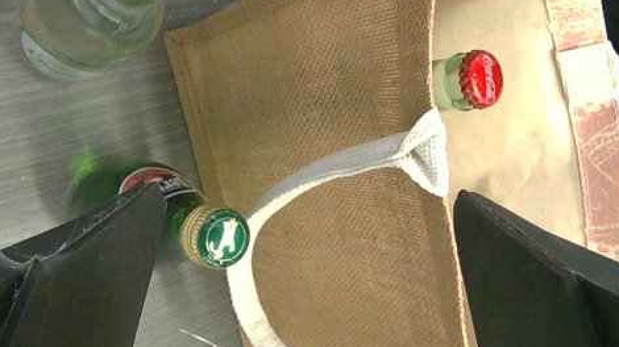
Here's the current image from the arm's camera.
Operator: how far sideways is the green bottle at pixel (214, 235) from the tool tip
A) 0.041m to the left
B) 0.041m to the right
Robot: A
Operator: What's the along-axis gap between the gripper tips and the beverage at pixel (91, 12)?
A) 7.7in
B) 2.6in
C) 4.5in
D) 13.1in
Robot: C
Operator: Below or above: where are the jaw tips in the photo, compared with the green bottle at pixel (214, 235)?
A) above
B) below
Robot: A
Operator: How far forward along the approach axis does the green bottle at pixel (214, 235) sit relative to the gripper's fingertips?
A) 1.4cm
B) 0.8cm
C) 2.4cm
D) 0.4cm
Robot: C
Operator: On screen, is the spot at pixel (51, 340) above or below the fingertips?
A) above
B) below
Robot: B
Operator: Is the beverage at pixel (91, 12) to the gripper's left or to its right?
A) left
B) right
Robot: A
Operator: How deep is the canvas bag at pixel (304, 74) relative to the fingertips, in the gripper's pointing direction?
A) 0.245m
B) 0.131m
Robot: B
